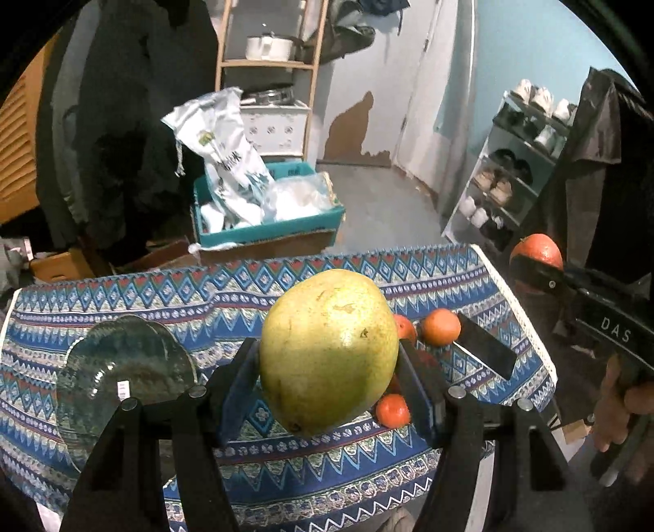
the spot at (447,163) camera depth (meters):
1.297
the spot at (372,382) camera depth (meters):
0.089
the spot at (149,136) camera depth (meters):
0.411
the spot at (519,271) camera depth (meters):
0.136
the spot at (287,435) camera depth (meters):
0.241
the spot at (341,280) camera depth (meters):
0.107
